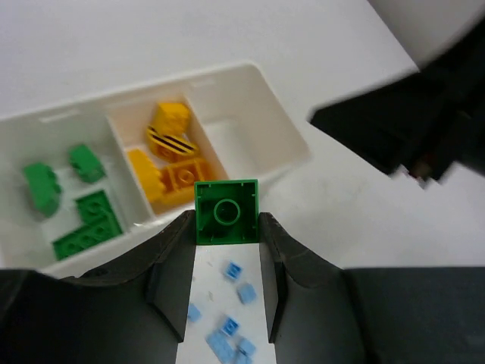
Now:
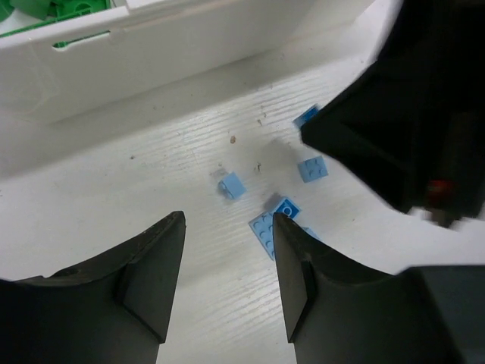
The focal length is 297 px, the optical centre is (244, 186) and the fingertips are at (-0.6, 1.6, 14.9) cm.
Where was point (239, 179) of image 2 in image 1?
[197, 308]
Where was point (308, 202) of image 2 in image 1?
[246, 319]
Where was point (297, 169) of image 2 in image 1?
[237, 295]
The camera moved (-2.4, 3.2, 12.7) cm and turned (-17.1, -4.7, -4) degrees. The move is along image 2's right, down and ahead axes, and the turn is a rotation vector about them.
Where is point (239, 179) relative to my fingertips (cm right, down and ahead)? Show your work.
Match in image 1: (197, 308)
Lens distortion: small
With the camera's turn undone = (197, 308) rotated by (17.1, 4.7, 4) degrees = (219, 210)
Parallax in y = 210 - 179 = 31 px
Pixels from centre = 210 - 186 = 24 px
Depth = (focal length × move down - pixels from centre × move ahead) / parallax = (297 × 3.2 - 24 × 12.7) / 31 = (950.4 - 304.8) / 31 = 645.6 / 31 = 20.8 cm
Right of the camera = (x - centre x) × depth / focal length = (239 - 244) × 20.8 / 297 = -0.4 cm
Down from the camera = (y - centre y) × depth / focal length = (179 - 186) × 20.8 / 297 = -0.5 cm
From the fingertips = (right, down, depth) - fingertips = (-0.4, -0.5, 20.8) - (-0.6, 1.6, 14.9) = (0.2, -2.1, 5.9) cm
Between the fingers? no
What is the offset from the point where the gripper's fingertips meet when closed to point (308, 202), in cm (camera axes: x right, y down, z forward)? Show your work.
Match in image 1: (246, 319)
Lens distortion: small
With the camera's turn undone = (246, 319) rotated by (17.1, 4.7, 4) degrees = (264, 223)
Parallax in x = 264 - 308 = -44 px
Pixels from centre = 264 - 244 = 20 px
Depth = (focal length × move right - pixels from centre × move ahead) / parallax = (297 × (-2.4) - 20 × 12.7) / (-44) = (-712.8 - 254) / (-44) = -966.8 / (-44) = 22.0 cm
Right of the camera = (x - centre x) × depth / focal length = (308 - 244) × 22.0 / 297 = 4.7 cm
Down from the camera = (y - centre y) × depth / focal length = (202 - 186) × 22.0 / 297 = 1.2 cm
From the fingertips = (right, down, depth) - fingertips = (4.7, 1.2, 22.0) - (-0.6, 1.6, 14.9) = (5.3, -0.4, 7.1) cm
Between the fingers? no
